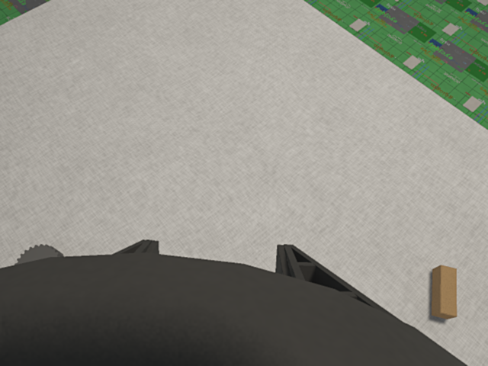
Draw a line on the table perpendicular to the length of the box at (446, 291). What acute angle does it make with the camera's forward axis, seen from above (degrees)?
About 76°
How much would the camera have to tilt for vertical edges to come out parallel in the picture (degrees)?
About 64°
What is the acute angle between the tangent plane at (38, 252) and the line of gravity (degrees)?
About 90°
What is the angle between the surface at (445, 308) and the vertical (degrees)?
About 89°
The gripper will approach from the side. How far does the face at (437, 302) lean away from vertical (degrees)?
About 2°
